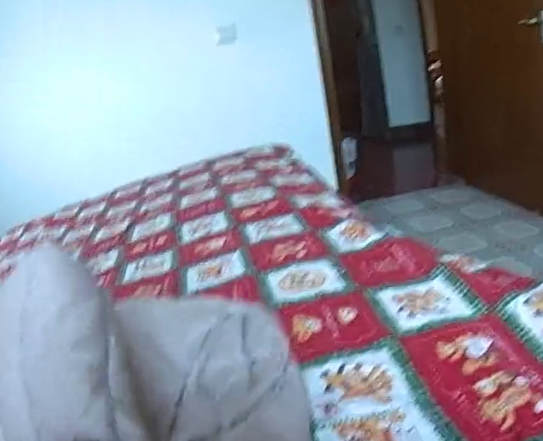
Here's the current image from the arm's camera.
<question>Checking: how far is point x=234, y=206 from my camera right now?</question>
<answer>Maybe 82.6 cm.</answer>
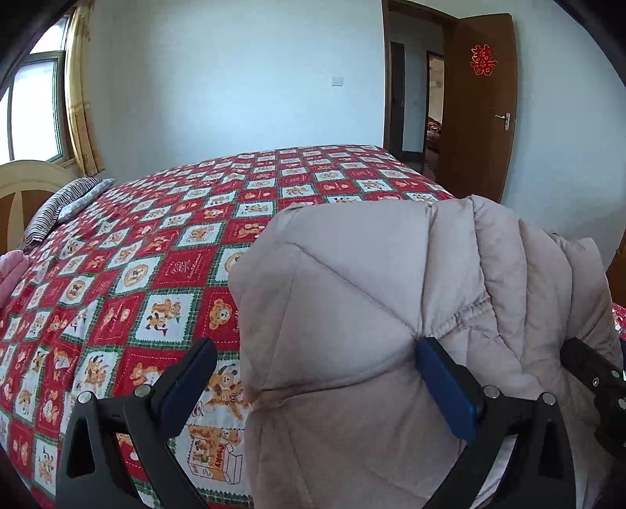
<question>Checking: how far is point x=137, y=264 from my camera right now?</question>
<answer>Maybe 34.0 cm.</answer>
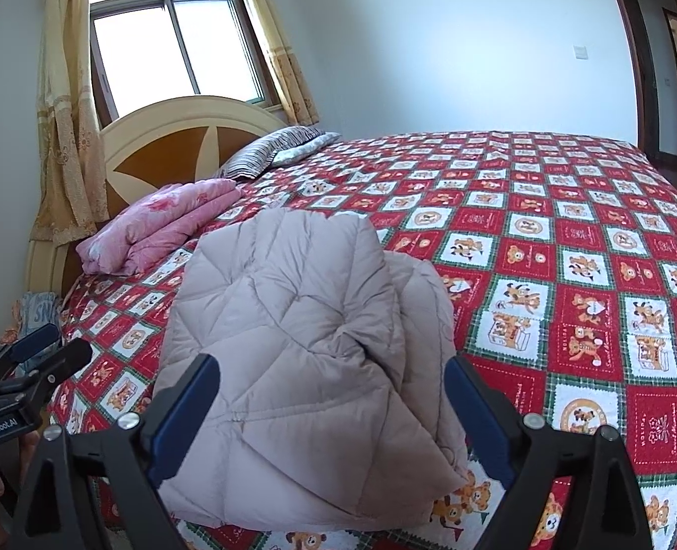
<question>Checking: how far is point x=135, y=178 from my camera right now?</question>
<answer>Maybe 111.2 cm.</answer>
